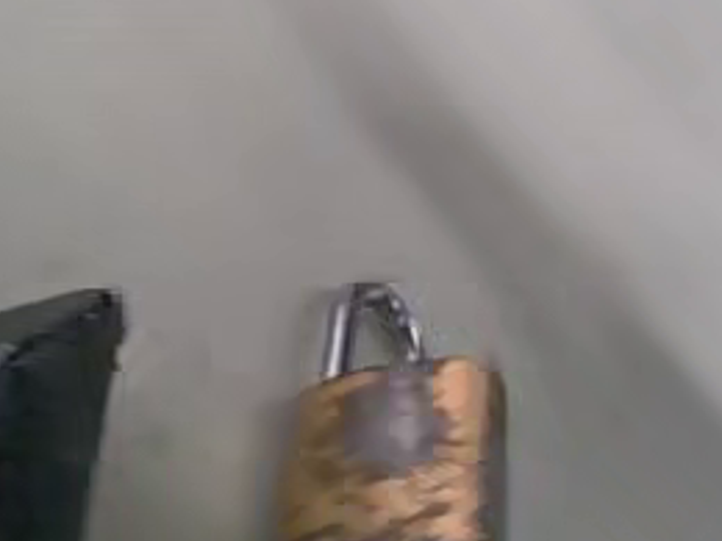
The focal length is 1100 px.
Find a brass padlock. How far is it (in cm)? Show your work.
Position in the image: (392, 495)
Edge pixels: (279, 517), (504, 517)
Span in pixels = 504 − 279 = 225 px
Physical span ≈ 2.2 cm
Depth = focal length × physical span ÷ span in pixels = 1100 × 2.2 ÷ 225 = 10.8 cm
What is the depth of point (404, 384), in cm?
11.4
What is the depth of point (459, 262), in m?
0.16
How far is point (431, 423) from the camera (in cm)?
11.1
